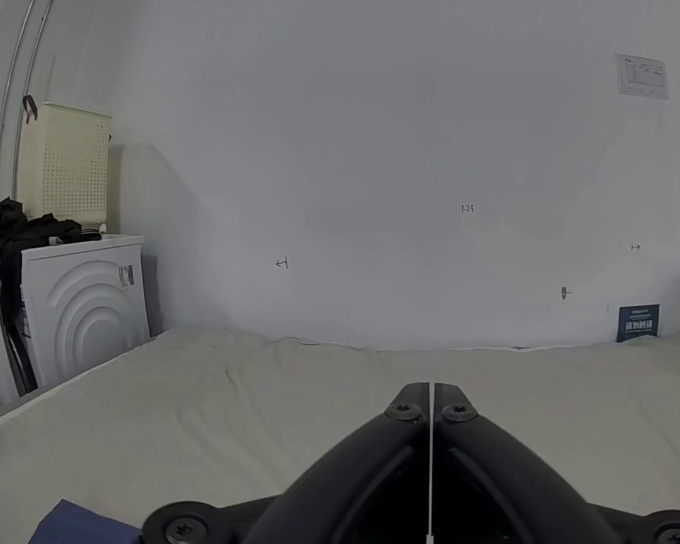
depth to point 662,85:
78 cm
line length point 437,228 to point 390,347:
44 cm
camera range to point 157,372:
93 cm
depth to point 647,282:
92 cm
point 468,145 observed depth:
104 cm
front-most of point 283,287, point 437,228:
Point 437,228
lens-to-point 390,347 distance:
122 cm
